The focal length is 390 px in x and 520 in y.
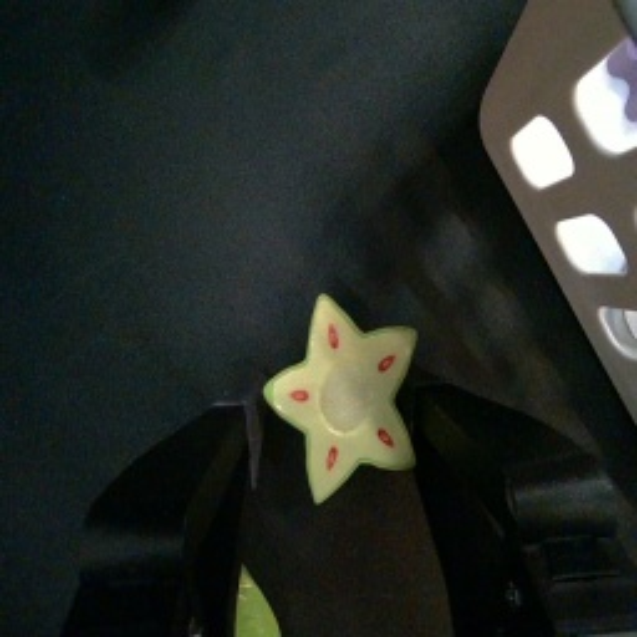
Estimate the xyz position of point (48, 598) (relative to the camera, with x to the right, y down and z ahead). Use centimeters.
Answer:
(-9.8, 7.5, 14.0)

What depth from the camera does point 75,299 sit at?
0.14m

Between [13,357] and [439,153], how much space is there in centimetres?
16.0

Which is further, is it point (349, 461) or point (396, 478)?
point (396, 478)

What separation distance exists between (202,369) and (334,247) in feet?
0.18

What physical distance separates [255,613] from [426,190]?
0.391ft

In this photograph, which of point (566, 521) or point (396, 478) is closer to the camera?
point (566, 521)

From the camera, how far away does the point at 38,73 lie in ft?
0.44

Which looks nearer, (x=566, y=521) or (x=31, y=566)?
(x=566, y=521)

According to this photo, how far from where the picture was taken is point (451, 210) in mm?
135

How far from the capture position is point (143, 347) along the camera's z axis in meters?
0.14

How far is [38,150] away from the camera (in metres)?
0.14

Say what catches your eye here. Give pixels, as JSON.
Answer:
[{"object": "white basket", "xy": [563, 120]}]

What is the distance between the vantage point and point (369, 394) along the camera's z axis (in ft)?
0.36

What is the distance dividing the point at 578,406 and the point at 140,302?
0.16m

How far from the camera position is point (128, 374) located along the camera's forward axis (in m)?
0.14

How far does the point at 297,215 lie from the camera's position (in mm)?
136

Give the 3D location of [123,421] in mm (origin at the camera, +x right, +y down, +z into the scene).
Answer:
(-70, 27, 138)
